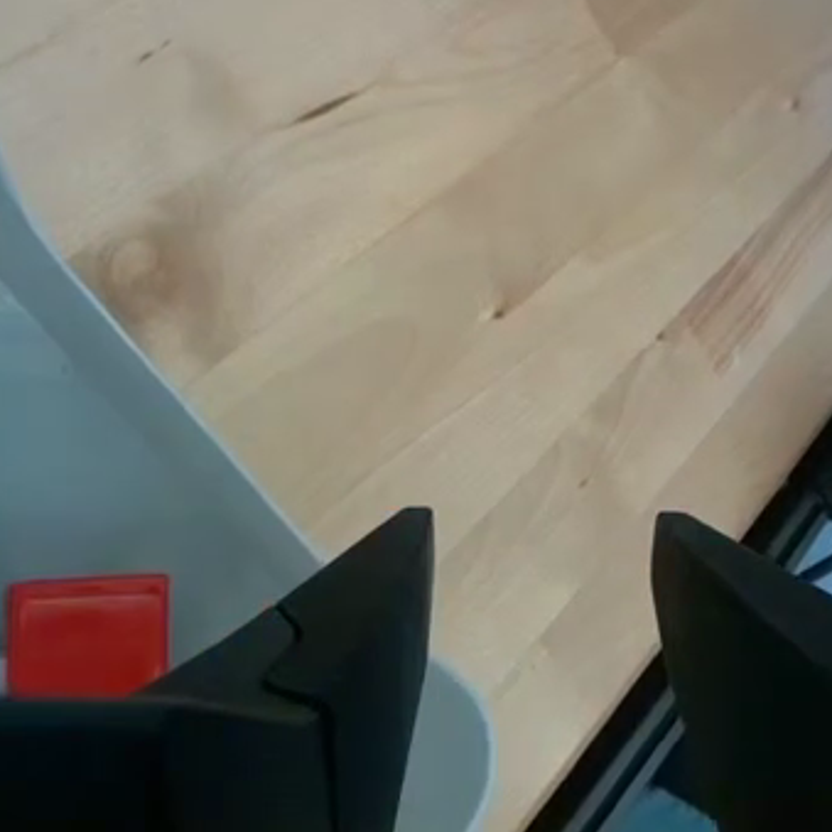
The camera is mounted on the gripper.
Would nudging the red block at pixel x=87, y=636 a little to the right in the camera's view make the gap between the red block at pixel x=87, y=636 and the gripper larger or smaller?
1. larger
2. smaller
2. smaller
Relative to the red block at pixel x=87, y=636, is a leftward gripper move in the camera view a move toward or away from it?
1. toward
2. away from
1. toward
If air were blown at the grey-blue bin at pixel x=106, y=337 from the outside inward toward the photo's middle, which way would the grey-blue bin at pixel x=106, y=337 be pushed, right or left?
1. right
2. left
1. right
